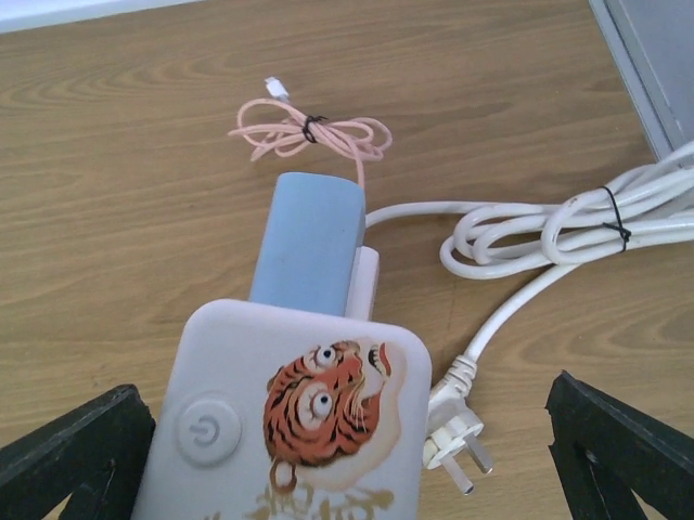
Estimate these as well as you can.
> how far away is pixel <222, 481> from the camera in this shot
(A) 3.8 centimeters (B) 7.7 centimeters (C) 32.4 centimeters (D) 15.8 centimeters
(B)
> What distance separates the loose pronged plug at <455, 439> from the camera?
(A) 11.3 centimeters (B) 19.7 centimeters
(B)
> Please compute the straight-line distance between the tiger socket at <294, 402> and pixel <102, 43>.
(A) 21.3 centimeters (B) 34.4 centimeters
(B)
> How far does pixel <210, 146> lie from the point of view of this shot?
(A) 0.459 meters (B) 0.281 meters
(B)
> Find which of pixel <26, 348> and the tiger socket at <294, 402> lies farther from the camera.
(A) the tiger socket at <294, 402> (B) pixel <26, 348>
(B)
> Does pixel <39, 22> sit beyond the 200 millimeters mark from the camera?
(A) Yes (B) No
(A)
